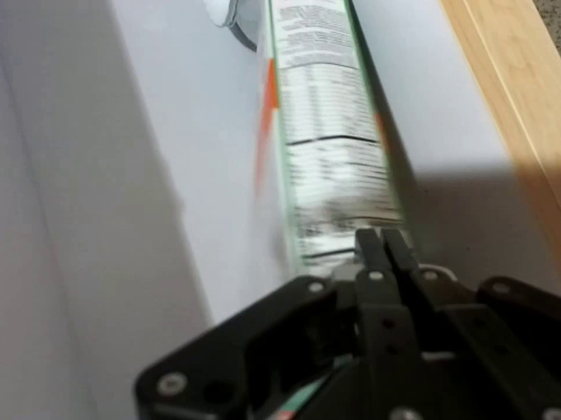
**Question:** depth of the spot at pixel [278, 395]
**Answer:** 11.0 cm.

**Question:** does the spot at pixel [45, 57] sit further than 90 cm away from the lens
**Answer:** No.

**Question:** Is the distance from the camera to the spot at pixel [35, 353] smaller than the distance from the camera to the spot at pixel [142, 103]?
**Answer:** Yes.

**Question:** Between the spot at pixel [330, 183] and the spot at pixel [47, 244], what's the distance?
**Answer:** 33.9 cm.

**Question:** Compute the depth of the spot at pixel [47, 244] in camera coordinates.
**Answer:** 41.6 cm.

